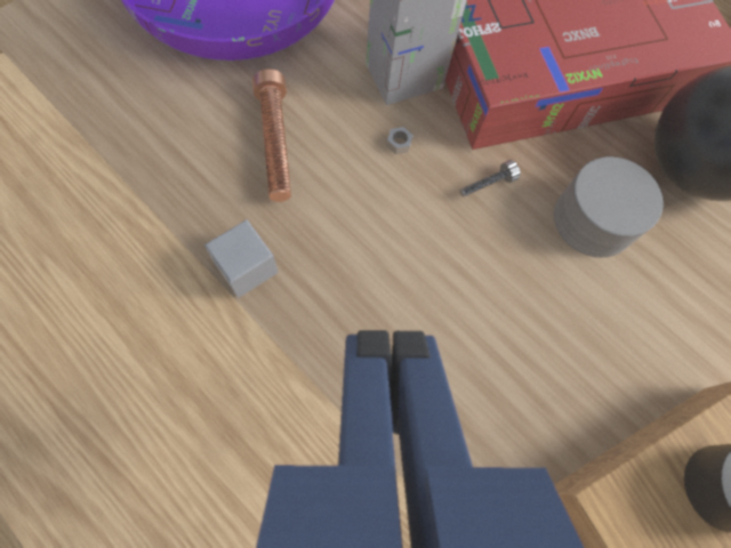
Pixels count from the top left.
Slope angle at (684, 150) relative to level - 80 degrees
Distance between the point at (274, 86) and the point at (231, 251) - 4.2 inches
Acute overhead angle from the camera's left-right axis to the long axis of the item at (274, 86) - 82 degrees
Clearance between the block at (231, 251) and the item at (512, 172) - 4.2 inches
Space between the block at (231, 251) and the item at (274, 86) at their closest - 0.8 inches
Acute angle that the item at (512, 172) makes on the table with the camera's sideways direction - 28 degrees
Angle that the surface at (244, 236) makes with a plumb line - 90 degrees
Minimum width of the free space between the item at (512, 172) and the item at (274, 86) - 3.6 inches
